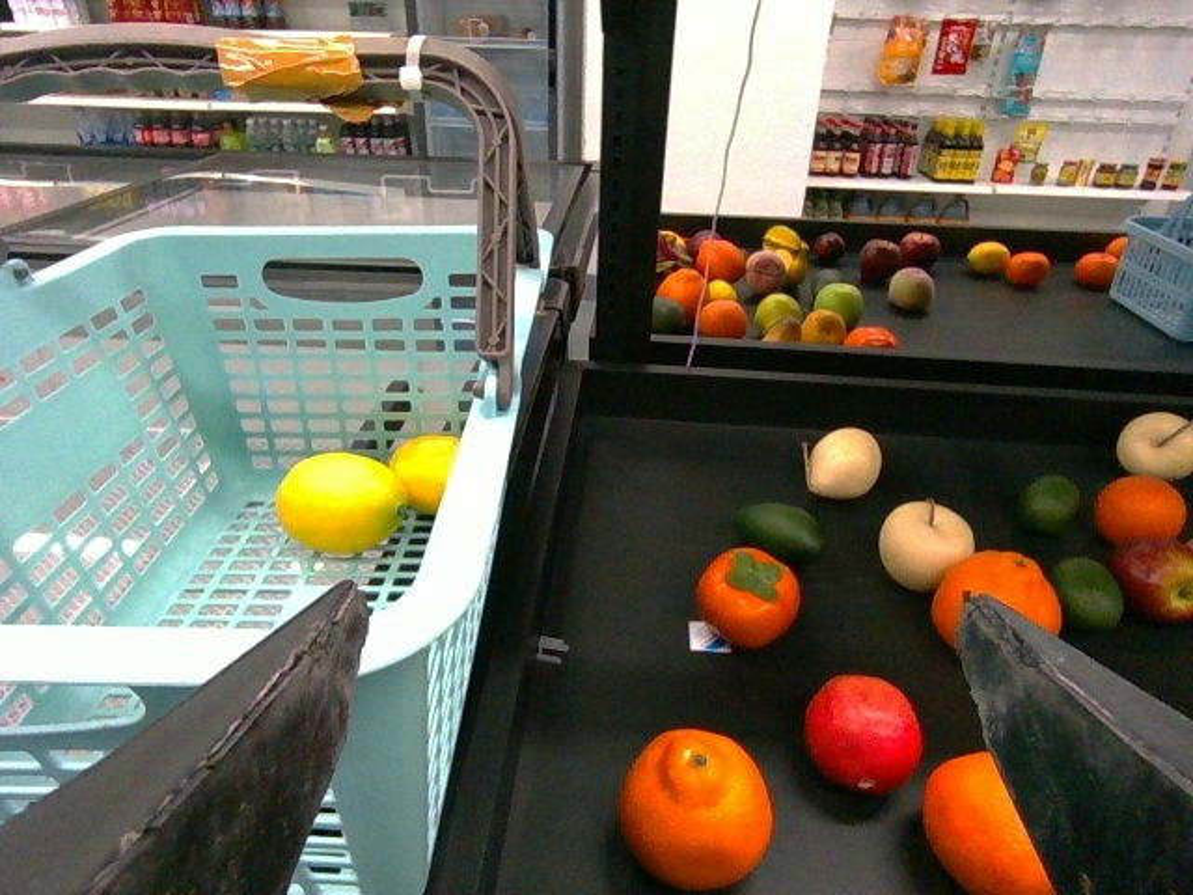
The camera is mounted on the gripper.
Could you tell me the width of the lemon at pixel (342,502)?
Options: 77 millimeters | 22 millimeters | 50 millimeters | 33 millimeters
77 millimeters
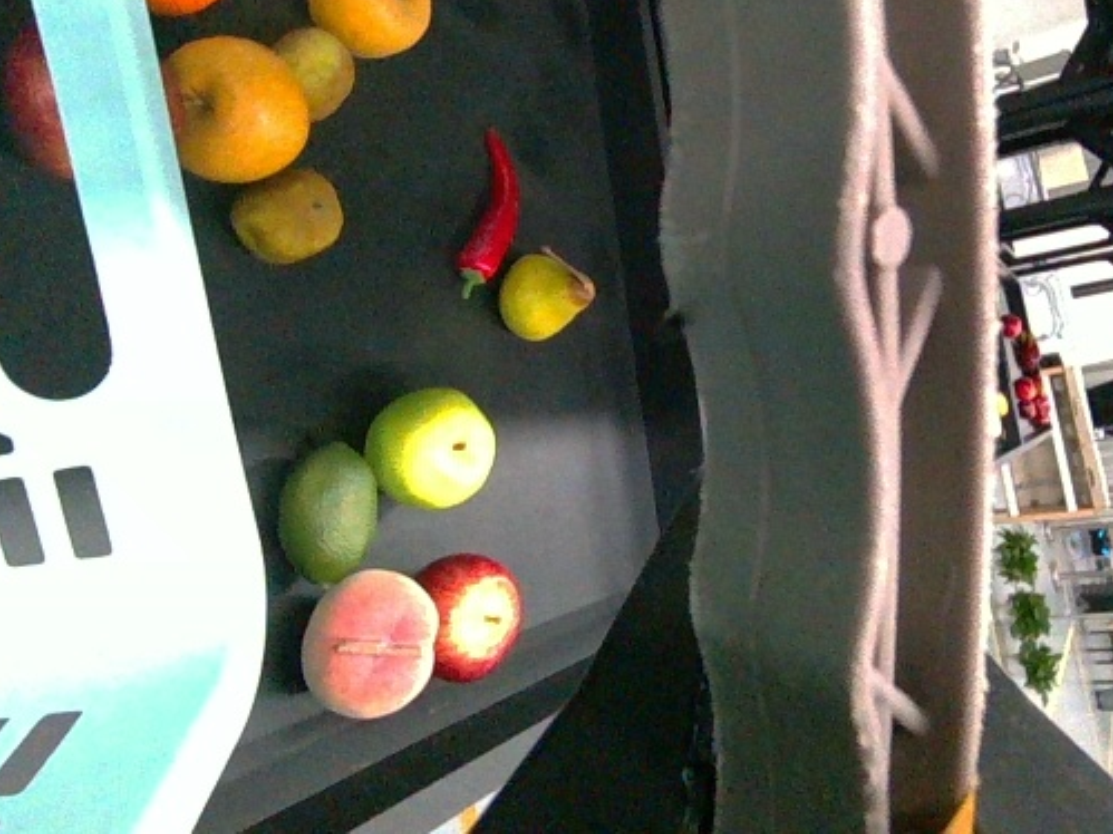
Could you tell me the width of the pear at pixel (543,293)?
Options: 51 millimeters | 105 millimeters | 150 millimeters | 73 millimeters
73 millimeters
